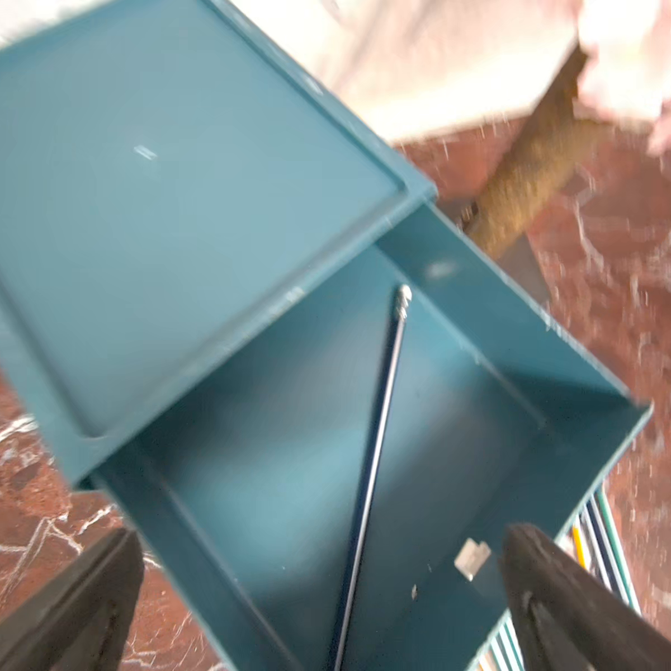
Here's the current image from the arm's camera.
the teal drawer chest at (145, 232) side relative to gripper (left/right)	left
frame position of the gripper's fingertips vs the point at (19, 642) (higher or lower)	higher
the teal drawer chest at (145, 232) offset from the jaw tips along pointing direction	103 millimetres
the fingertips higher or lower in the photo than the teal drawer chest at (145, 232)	lower
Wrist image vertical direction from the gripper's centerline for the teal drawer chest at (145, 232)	up
